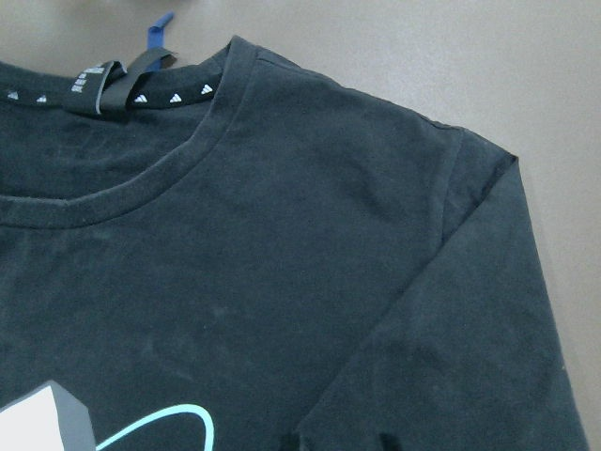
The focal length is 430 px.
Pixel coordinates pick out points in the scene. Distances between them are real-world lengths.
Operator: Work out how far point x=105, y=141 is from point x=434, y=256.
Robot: 19.3 centimeters
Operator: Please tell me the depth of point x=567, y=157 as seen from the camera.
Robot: 24.9 centimeters
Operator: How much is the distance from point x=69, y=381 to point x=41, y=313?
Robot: 3.7 centimeters
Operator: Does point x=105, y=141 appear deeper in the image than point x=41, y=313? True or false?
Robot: True
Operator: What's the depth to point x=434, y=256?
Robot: 22.6 centimeters
